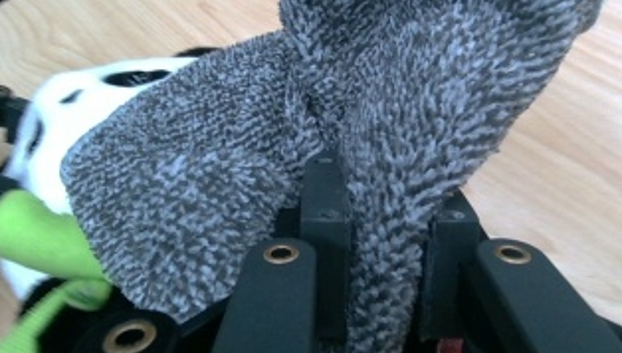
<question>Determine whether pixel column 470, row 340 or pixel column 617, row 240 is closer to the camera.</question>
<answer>pixel column 470, row 340</answer>
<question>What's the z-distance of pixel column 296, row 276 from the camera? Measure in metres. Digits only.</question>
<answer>0.067</answer>
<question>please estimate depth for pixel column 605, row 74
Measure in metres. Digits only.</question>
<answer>0.248</answer>
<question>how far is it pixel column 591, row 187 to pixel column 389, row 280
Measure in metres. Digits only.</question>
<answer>0.193</answer>
